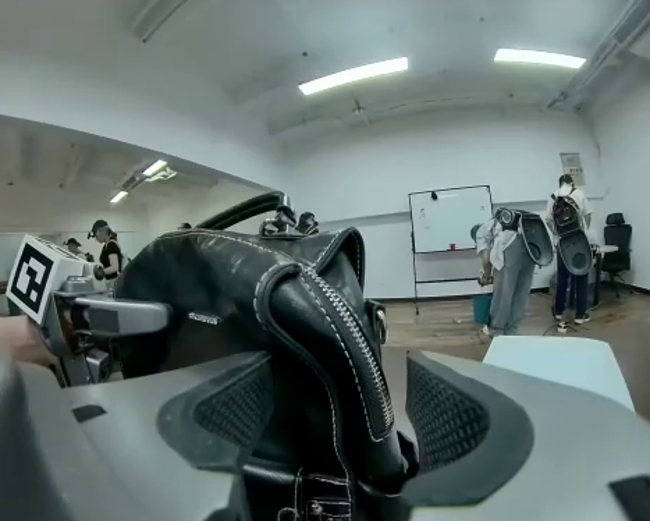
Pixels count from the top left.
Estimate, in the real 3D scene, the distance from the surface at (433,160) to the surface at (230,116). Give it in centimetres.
316

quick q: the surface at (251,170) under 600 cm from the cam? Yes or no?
Yes

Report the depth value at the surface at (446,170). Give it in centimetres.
279

